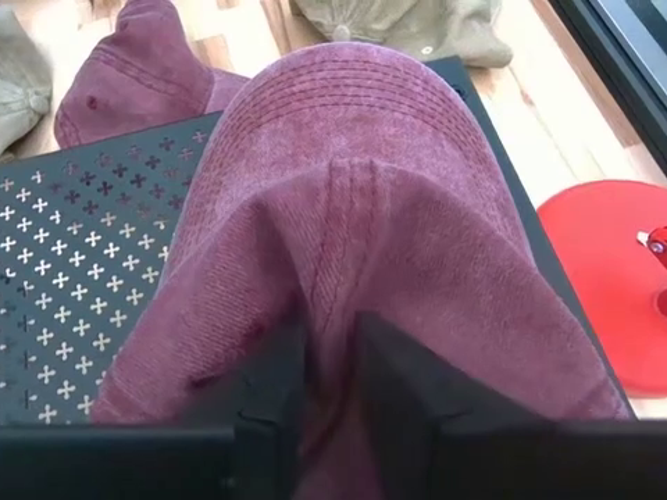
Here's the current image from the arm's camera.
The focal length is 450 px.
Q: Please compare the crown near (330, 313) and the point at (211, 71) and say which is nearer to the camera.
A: the crown near (330, 313)
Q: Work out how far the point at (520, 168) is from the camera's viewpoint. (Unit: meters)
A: approximately 0.367 meters
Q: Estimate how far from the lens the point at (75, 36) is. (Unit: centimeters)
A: approximately 41.7 centimeters
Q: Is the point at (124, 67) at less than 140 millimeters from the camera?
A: no
